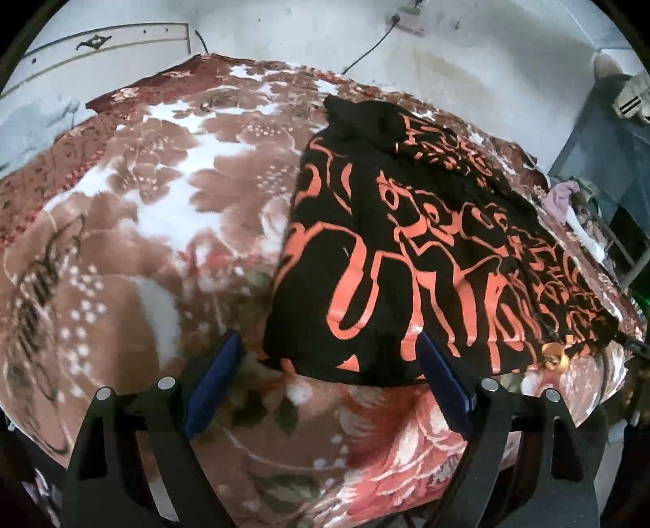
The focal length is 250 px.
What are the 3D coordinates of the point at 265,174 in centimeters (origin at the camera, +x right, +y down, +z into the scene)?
(-6.3, -9.2, 22.7)

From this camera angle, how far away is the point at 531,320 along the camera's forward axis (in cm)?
17.6

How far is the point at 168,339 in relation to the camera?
0.094 metres

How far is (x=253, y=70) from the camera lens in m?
0.696

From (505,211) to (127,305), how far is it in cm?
51.5

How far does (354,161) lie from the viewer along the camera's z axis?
0.285 metres

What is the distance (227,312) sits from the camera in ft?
0.376

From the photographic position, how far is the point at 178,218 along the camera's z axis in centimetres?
15.0

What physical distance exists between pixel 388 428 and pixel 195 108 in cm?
54.4

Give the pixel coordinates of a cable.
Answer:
(369, 49)

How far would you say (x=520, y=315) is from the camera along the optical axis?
0.171 metres

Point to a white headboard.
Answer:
(101, 49)

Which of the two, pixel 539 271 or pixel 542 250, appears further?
pixel 542 250

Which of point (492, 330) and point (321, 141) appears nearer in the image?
point (492, 330)

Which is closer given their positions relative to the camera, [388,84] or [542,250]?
[542,250]

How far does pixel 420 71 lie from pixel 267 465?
1.308 meters

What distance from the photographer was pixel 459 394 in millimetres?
67

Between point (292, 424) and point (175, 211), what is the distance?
160mm

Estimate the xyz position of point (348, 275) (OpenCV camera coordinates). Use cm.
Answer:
(1.1, 0.4, 14.2)

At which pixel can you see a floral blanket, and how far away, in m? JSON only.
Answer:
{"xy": [141, 243], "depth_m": 0.121}
